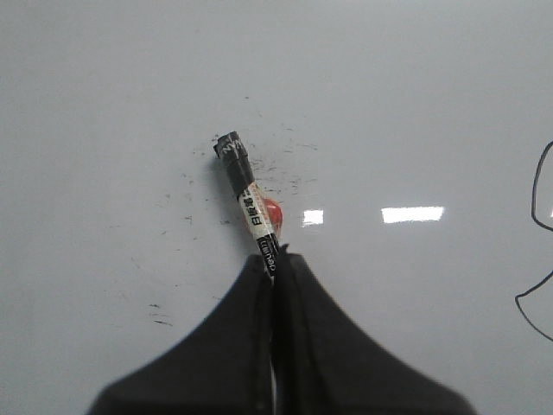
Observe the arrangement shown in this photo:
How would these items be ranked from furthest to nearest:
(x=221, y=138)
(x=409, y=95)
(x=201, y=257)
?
(x=409, y=95), (x=201, y=257), (x=221, y=138)

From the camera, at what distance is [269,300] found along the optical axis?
111mm

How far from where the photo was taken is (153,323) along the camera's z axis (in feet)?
1.027

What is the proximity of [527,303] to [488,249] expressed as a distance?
0.048 m

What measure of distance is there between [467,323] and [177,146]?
25.9cm

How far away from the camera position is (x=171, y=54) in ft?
1.129

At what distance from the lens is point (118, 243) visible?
0.320 meters

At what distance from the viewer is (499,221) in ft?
1.083

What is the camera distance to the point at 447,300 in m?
0.323

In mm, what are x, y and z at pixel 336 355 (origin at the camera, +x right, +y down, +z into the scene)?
(10, 28, 71)

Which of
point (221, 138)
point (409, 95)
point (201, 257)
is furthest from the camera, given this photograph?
point (409, 95)

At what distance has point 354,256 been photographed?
32.5 centimetres

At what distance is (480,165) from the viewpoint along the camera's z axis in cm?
33.6

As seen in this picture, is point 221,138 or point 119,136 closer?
point 221,138

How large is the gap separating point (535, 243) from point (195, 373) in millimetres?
338

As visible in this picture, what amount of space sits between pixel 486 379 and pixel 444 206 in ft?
0.431

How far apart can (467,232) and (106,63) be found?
314mm

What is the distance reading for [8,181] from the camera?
32.6 centimetres

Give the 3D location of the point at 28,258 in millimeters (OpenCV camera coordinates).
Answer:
(-186, 52, 318)

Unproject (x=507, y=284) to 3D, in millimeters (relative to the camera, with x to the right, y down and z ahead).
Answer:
(175, 73, 324)

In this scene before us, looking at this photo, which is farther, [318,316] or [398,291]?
[398,291]

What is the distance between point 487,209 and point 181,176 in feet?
0.785

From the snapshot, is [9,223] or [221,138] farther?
[9,223]
